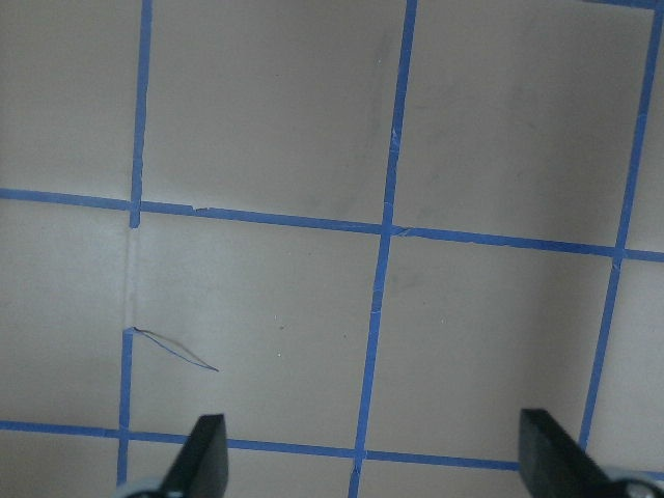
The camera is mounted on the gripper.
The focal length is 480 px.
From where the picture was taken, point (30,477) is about 0.50 metres away.
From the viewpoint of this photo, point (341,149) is 0.46 metres away.
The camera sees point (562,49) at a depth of 0.46 metres.
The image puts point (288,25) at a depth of 0.45 metres.
